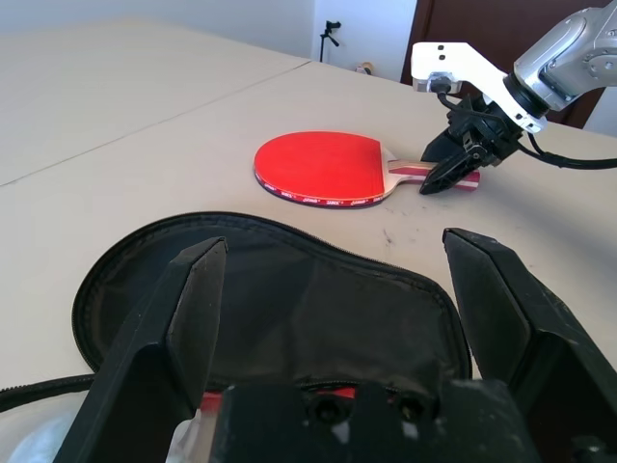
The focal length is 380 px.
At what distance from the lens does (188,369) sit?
8.4 centimetres

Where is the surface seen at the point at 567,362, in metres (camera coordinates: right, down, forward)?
(0.049, 0.024, 0.071)

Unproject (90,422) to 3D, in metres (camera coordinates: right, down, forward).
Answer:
(-0.036, 0.031, 0.062)

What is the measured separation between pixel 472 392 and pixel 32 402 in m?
0.25

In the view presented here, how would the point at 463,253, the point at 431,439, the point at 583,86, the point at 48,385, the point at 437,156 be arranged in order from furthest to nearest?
the point at 437,156
the point at 583,86
the point at 48,385
the point at 463,253
the point at 431,439

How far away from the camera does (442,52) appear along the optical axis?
1.139 ft

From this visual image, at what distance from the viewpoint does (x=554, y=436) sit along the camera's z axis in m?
0.07

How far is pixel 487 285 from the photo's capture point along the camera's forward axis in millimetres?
93

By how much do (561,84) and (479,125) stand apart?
0.08 metres

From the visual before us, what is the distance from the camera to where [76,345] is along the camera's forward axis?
24.1 cm

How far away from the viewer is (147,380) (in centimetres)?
7.5

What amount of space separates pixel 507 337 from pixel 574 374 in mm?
15

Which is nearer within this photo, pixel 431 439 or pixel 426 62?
pixel 431 439

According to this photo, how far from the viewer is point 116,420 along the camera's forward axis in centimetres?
6.5

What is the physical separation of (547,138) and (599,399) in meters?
0.63

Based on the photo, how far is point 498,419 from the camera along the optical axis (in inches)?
2.26

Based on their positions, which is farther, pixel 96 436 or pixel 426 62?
pixel 426 62

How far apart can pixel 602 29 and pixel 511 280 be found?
0.32 meters

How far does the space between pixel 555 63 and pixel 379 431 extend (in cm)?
37.0

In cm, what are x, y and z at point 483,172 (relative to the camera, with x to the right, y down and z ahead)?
(22.4, -7.8, 48.7)

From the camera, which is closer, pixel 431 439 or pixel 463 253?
pixel 431 439

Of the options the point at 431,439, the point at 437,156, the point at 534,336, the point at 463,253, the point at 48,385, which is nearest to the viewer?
the point at 431,439

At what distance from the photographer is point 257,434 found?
57 mm
